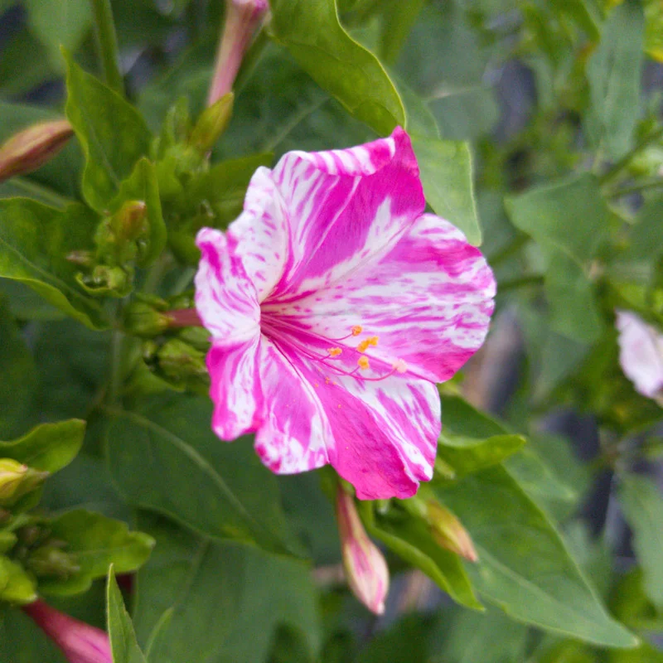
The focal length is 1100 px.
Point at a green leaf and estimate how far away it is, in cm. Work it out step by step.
Position in the image: (526, 561)
Endpoints: (458, 481), (602, 646)
Size in pixels = sqrt((602 - 458)^2 + (646 - 481)^2) = 219 px
Real size: about 2.1 cm
Depth = focal length * real size / size in pixels = 1100 * 2.1 / 219 = 10.5 cm
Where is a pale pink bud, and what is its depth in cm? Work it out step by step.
Position in the image: (361, 556)
Endpoints: (338, 488), (379, 614)
Size in pixels = sqrt((379 - 338)^2 + (614 - 488)^2) = 133 px
Real size: about 1.2 cm
Depth = focal length * real size / size in pixels = 1100 * 1.2 / 133 = 9.9 cm
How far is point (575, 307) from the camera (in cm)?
12.7
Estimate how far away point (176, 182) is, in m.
0.09
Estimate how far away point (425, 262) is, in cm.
8.9
